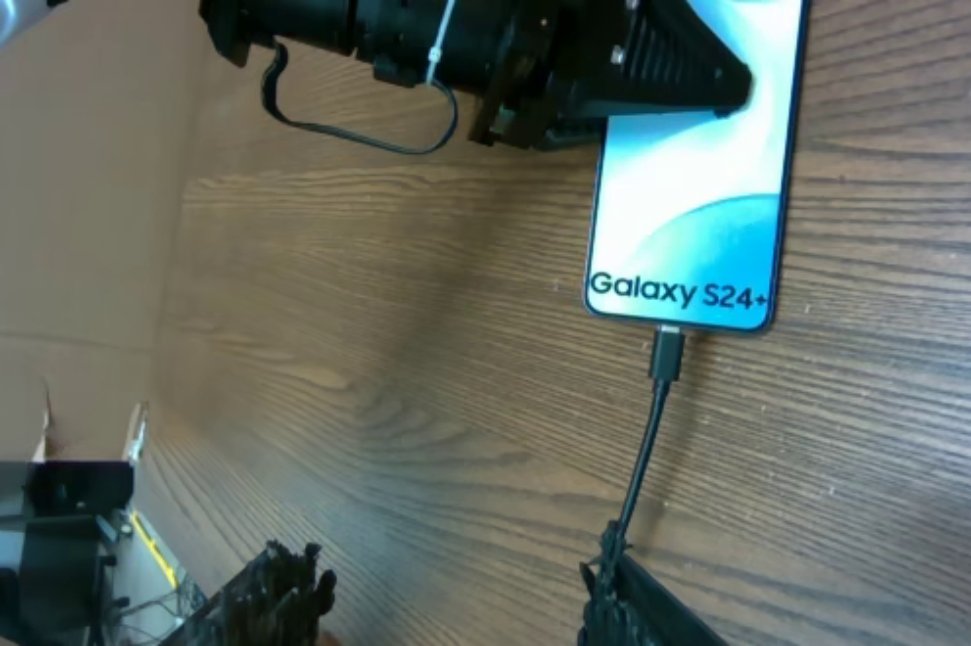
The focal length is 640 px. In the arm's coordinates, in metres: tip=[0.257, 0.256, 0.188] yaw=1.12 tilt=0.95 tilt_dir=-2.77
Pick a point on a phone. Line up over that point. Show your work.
Phone: pixel (684, 265)
Going straight down, the gripper lands at: (850, 505)
Gap right in the image ≈ -0.057 m
Gap up in the image ≈ 0.101 m
Image right, in the arm's axes = (cos(yaw), sin(yaw)) = (cos(1.12), sin(1.12)) = (0.436, 0.900)
Image up, in the arm's axes = (-sin(yaw), cos(yaw)) = (-0.900, 0.436)
Move = gap right · image right + gap up · image up = -0.057 · (0.436, 0.900) + 0.101 · (-0.900, 0.436) = (-0.116, -0.007) m
Goal = tip + move = (0.257, 0.256) + (-0.116, -0.007) = (0.141, 0.249) m
Length of the move = √((-0.116)² + (-0.007)²) = 0.116 m
Lined up before moving (within 0.02 m)? 0.116 ≥ 0.02, so no
